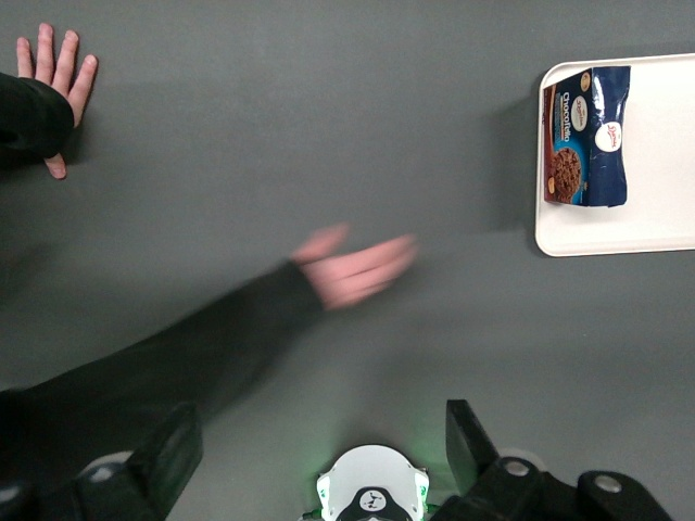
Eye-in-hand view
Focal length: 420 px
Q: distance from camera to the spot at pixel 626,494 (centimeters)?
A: Looks like 8.9 cm.
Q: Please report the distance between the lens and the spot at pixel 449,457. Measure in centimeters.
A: Maybe 14.3 cm.
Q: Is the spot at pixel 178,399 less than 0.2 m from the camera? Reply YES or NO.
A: NO.
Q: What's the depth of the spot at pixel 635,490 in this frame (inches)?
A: 3.6 in, roughly.
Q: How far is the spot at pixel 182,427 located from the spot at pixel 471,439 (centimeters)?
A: Approximately 9.0 cm.
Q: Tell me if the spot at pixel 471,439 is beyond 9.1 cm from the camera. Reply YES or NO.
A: YES.
